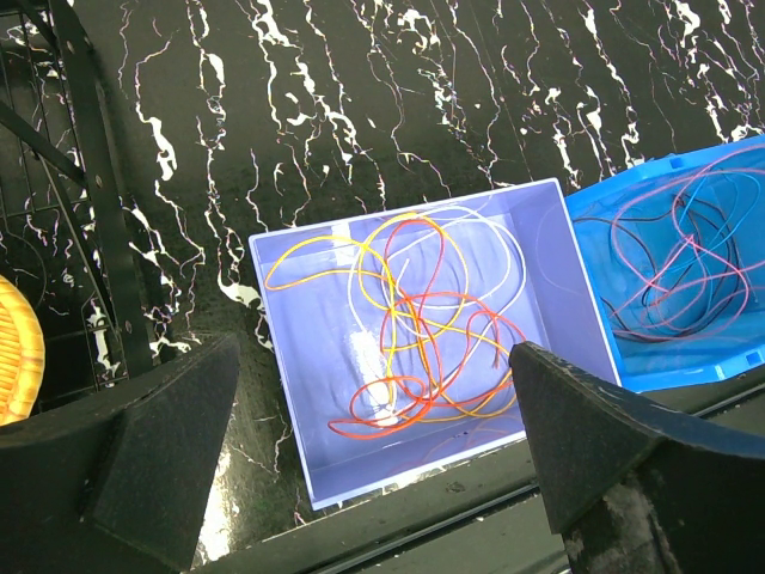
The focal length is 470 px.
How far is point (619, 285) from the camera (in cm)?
41.8
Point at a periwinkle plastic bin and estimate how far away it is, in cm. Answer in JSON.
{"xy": [325, 355], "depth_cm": 35.1}
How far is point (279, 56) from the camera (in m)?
0.391
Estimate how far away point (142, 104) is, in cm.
35.9
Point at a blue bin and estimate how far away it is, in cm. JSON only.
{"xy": [708, 346], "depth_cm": 35.4}
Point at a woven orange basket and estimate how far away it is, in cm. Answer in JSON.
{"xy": [22, 347], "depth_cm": 25.7}
